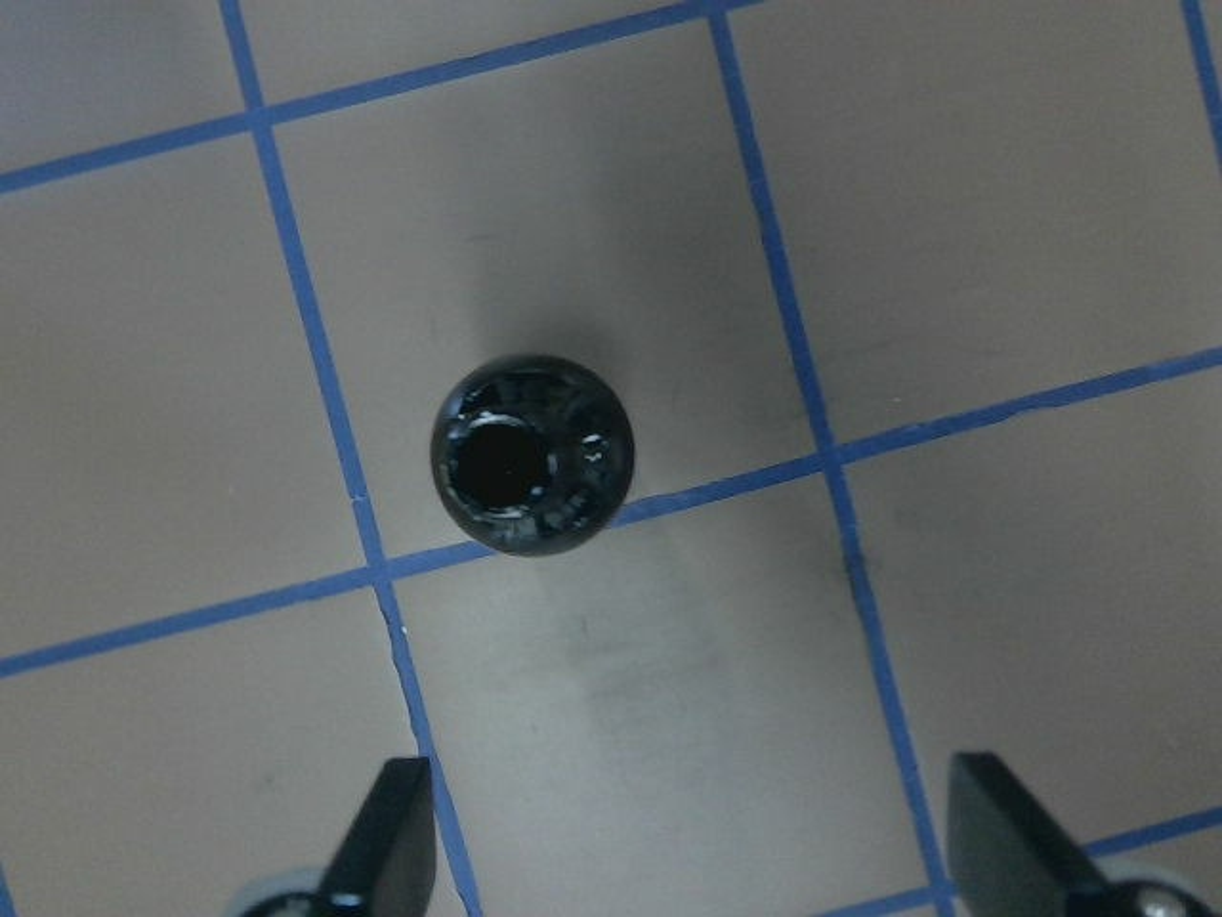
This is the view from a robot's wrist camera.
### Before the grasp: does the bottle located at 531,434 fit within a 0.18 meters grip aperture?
yep

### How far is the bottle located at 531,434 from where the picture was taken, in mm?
335 millimeters

